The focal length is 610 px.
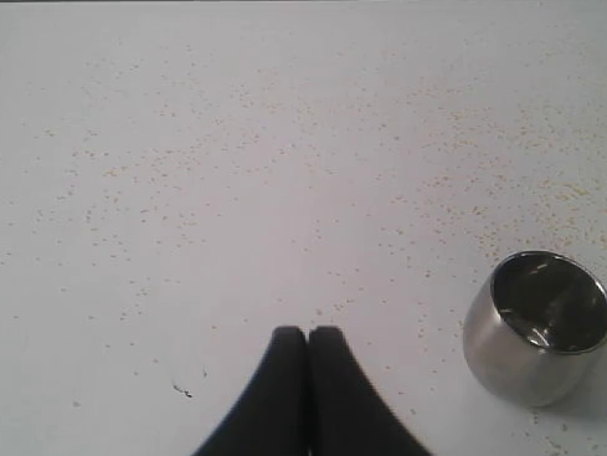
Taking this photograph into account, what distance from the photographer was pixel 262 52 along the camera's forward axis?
1.978 ft

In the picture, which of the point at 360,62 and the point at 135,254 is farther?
the point at 360,62

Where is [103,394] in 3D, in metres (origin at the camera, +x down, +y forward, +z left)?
(0.100, 0.374, 0.121)

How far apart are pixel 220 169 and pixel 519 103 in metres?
0.281

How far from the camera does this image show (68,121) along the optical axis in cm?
53.0

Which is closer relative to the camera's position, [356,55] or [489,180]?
[489,180]

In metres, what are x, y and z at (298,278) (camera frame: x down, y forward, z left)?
(0.036, 0.432, 0.004)

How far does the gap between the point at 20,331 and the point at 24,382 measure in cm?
3.7

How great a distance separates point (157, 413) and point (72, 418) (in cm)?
4.9

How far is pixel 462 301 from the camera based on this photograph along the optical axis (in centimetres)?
42.5

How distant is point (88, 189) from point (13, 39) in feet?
0.766

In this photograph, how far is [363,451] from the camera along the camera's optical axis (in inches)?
2.98

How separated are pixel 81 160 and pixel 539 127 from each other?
0.394 m

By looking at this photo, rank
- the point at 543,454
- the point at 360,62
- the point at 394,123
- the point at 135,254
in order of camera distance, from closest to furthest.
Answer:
the point at 543,454
the point at 135,254
the point at 394,123
the point at 360,62

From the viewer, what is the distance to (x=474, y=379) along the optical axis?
38.9cm

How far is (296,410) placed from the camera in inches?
3.42

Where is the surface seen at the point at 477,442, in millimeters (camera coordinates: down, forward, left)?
(125, 364, -101)

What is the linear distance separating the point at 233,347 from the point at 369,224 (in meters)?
0.142

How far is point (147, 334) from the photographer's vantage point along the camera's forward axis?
15.76 inches

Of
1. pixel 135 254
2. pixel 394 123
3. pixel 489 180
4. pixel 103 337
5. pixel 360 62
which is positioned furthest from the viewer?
pixel 360 62

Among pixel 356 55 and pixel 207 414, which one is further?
pixel 356 55

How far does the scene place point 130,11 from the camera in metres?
0.642

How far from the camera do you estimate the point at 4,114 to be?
20.95 inches
